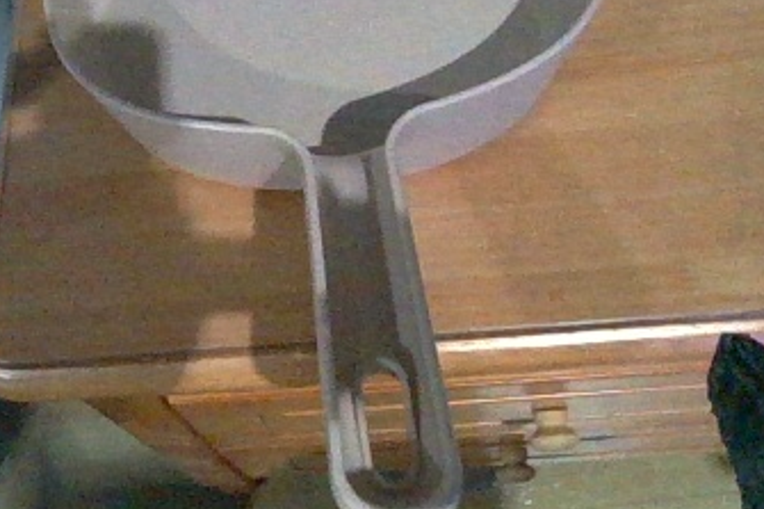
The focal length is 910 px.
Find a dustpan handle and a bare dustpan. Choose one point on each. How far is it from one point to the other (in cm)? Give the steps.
Dustpan handle: pixel (375, 332), depth ≈ 24.7 cm
Bare dustpan: pixel (329, 42), depth ≈ 38.3 cm
Gap across the image ≈ 9.7 cm
Depth gap = 38.3 - 24.7 = 13.6 cm
Distance = √(gap across the image² + depth gap²) = √(9.7² + 13.6²) = 16.7 cm
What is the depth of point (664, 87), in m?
0.350
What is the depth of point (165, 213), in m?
0.358
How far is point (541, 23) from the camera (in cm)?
36.0
